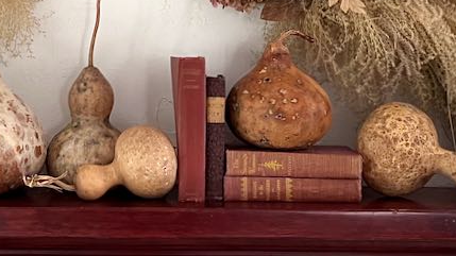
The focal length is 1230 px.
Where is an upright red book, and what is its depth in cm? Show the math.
Position in the image: (189, 125)
Edges: (188, 56), (192, 202)
Apparent size = √((192 - 188)² + (202 - 56)²) = 146 px
Physical size ≈ 19.6 cm
Depth = focal length × physical size / apparent size = 1230 × 19.6 / 146 = 165.1 cm
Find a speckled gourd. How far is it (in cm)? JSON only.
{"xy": [85, 114], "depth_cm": 174.7}
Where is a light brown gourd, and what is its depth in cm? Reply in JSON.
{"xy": [422, 157], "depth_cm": 168.0}
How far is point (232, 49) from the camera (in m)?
1.880
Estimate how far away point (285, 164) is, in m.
1.662
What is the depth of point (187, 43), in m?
1.883
